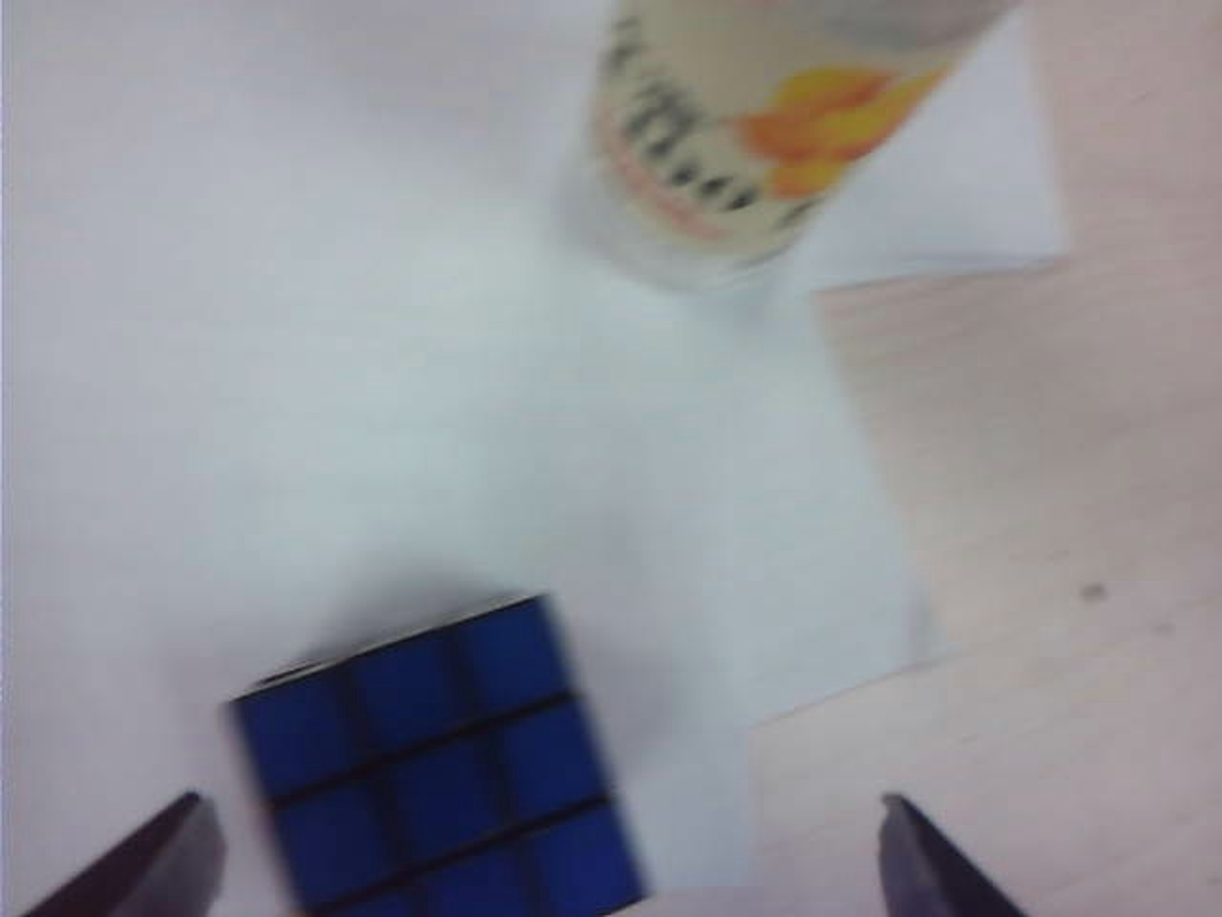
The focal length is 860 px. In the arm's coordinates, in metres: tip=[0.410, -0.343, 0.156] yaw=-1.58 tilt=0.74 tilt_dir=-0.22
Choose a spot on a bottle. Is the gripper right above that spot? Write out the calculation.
Bottle: at (736, 109)
Going straight down, the gripper lands at: (510, 746)
Gap right in the image ≈ 0.032 m
Gap up in the image ≈ 0.109 m
Image right, in the arm's axes = (cos(yaw), sin(yaw)) = (cos(-1.58), sin(-1.58)) = (-0.009, -1.000)
Image up, in the arm's axes = (-sin(yaw), cos(yaw)) = (1.000, -0.009)
Move = gap right × image right + gap up × image up = 0.032 × (-0.009, -1.000) + 0.109 × (1.000, -0.009) = (0.109, -0.033) m
New position = tip + move = (0.410, -0.343) + (0.109, -0.033) = (0.519, -0.376) m
Length of the move = √(0.109² + (-0.033)²) = 0.114 m
Lined up (within 0.02 m)? 0.114 ≥ 0.02, so no
